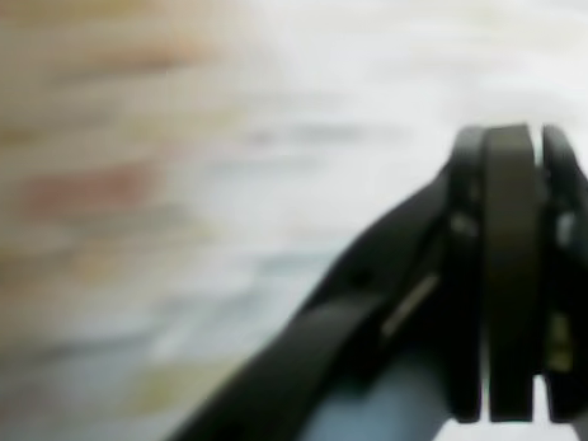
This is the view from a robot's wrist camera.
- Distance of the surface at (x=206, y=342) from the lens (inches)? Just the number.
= 8.1
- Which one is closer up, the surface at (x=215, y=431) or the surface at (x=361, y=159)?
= surface at (x=215, y=431)
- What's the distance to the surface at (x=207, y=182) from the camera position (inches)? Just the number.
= 8.1
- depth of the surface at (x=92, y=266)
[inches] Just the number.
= 8.3
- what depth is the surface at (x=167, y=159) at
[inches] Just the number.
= 8.2
